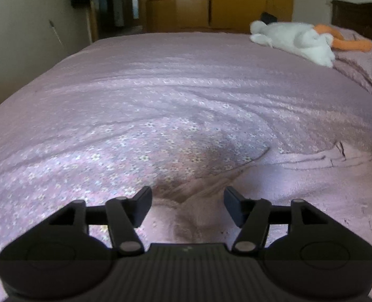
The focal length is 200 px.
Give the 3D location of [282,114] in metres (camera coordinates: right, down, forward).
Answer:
(0.187, -0.069, 0.346)

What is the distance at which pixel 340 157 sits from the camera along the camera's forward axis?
25.1cm

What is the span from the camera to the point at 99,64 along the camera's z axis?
600mm

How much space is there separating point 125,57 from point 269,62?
0.537m

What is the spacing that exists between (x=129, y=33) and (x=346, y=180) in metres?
3.167

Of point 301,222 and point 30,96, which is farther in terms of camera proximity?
point 30,96

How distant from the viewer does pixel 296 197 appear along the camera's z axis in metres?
0.207

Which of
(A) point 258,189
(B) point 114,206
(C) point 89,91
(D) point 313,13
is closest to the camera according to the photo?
(B) point 114,206

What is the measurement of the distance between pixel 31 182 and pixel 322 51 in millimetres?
1116

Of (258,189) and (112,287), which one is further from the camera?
(258,189)

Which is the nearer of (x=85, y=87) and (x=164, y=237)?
(x=164, y=237)

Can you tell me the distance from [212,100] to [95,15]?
2.702 m

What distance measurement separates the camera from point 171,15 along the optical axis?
214.6 centimetres

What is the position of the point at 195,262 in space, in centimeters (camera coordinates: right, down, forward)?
(0.3, 3.4, 5.4)

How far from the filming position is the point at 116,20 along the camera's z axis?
2.477 meters

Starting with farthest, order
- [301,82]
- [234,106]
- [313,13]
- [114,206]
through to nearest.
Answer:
[313,13], [301,82], [234,106], [114,206]

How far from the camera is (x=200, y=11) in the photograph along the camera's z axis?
79.03 inches

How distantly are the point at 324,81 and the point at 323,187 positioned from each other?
1.643 ft

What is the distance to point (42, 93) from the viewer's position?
1.470 feet

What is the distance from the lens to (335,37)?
65.1 centimetres

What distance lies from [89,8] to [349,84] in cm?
328.6

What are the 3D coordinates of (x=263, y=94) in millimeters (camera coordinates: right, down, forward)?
(173, -125, 405)

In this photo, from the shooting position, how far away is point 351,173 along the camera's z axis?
22.5 centimetres
